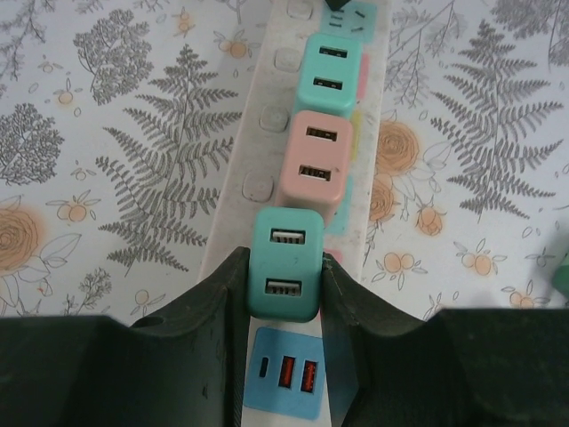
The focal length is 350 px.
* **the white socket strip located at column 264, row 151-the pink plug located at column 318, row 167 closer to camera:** the pink plug
